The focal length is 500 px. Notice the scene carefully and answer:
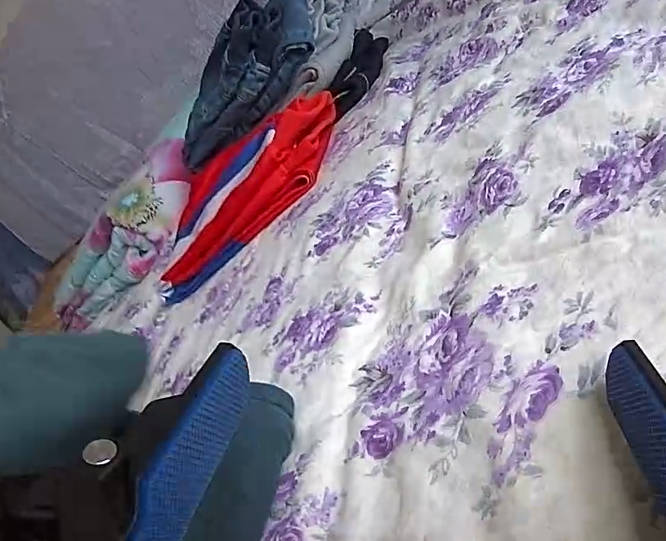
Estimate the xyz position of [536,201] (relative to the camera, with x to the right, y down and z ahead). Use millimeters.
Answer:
(80, -27, 185)

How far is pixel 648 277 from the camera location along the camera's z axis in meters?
0.120

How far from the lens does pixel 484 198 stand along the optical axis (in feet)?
0.701

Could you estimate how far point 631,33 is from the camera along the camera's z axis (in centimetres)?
20.8

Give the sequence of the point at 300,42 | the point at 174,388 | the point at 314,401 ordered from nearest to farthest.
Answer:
the point at 314,401 → the point at 174,388 → the point at 300,42

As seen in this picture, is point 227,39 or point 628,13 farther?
point 227,39

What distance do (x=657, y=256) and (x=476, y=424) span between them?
0.072 m

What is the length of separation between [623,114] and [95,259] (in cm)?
78.0

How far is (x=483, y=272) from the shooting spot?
0.602 ft

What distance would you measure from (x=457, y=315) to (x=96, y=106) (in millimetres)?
1096

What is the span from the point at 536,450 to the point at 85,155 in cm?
124.0

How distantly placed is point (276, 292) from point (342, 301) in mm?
82

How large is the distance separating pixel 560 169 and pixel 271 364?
0.166 metres

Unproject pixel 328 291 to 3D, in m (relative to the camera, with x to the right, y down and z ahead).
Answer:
(-0.002, 0.011, 0.264)

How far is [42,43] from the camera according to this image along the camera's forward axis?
3.046 feet

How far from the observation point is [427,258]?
0.219 m

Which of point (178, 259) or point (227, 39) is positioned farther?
point (227, 39)

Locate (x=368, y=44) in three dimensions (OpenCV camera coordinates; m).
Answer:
(0.038, -0.284, 0.590)

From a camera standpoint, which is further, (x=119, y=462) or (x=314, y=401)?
(x=314, y=401)

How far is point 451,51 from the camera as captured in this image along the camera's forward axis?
383mm

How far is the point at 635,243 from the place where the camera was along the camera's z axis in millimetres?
131

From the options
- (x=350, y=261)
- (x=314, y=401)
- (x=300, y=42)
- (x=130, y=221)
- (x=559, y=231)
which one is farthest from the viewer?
(x=130, y=221)

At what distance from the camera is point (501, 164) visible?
0.715ft
